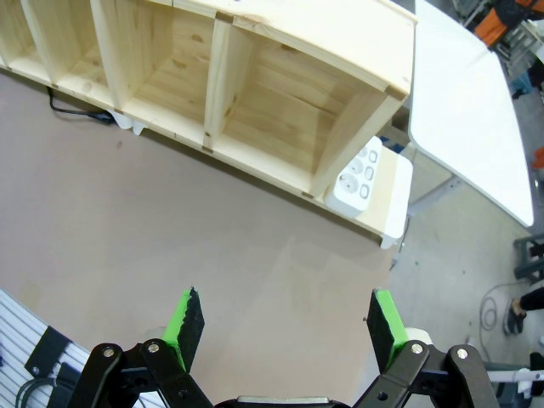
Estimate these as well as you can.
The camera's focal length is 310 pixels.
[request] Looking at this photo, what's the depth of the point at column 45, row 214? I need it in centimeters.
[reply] about 46.0 cm
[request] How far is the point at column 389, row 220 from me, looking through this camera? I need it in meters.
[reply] about 0.566 m
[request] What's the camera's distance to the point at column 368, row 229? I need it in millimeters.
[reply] about 607 mm
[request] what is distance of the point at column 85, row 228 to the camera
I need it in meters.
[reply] about 0.474 m
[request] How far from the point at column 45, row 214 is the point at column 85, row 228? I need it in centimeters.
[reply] about 9.3 cm
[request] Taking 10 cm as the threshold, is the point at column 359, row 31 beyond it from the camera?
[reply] yep
